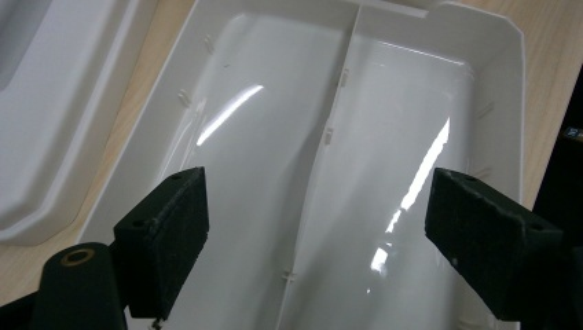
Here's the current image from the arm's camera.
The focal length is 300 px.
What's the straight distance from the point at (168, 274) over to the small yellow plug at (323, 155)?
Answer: I can't tell, because I don't see any small yellow plug.
How far does the point at (393, 96) lie from the point of view of this shot?
Answer: Maybe 0.181 metres.
Point to any tray, then give the depth in m.
Answer: (413, 83), 0.184 metres
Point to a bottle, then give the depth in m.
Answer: I don't see any bottle in this image.
What depth would a depth sensor at the camera report for the point at (538, 77)?
Answer: Roughly 0.186 metres from the viewpoint.
